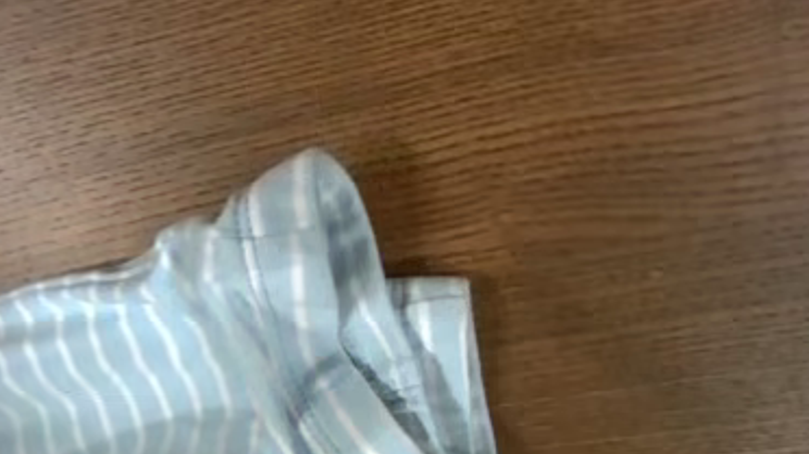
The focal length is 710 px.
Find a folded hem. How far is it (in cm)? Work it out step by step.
Pixel: (340, 359)
Opposite edges: (283, 372), (468, 307)
Size in pixels = √((468 − 283)² + (372 − 307)²) = 196 px
Physical size ≈ 5.4 cm
Depth = focal length × physical size ÷ size in pixels = 710 × 5.4 ÷ 196 = 19.6 cm
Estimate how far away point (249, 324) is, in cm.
19.3
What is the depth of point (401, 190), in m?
0.20
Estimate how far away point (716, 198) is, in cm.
18.6
